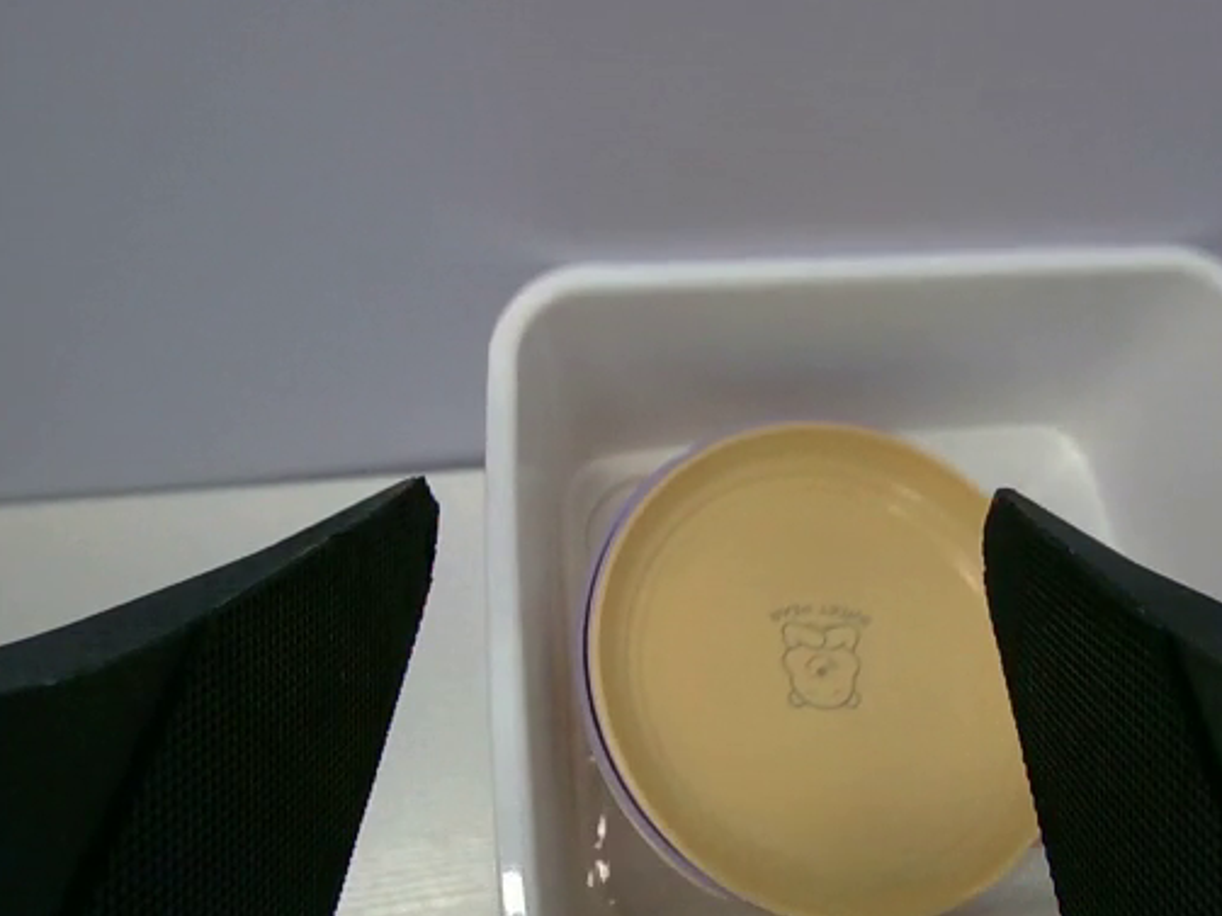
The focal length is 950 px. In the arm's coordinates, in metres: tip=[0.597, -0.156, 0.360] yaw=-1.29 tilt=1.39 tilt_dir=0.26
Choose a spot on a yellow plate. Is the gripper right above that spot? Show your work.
Yellow plate: pixel (807, 710)
Going straight down, the gripper lands at: (641, 739)
Gap right in the picture ≈ 0.067 m
Gap up in the picture ≈ 0.017 m
Picture right, in the arm's axes = (cos(yaw), sin(yaw)) = (cos(-1.29), sin(-1.29)) = (0.277, -0.961)
Picture up, in the arm's axes = (-sin(yaw), cos(yaw)) = (0.961, 0.277)
Move = gap right · picture right + gap up · picture up = 0.067 · (0.277, -0.961) + 0.017 · (0.961, 0.277) = (0.035, -0.060) m
New position = tip + move = (0.597, -0.156) + (0.035, -0.060) = (0.632, -0.216) m
Distance to move = √(0.035² + (-0.060)²) = 0.069 m
Lined up (within 0.02 m)? 0.069 ≥ 0.02, so no
